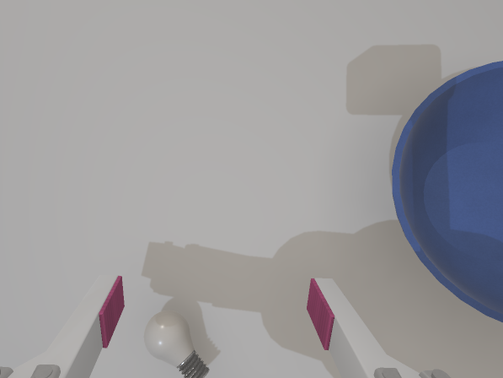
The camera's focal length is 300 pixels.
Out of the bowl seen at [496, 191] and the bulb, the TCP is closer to the bulb.
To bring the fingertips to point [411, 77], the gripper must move 0.110 m to the right, 0.097 m up and 0.061 m forward.
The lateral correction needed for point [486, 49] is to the right.
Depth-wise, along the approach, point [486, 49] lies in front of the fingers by 0.062 m.
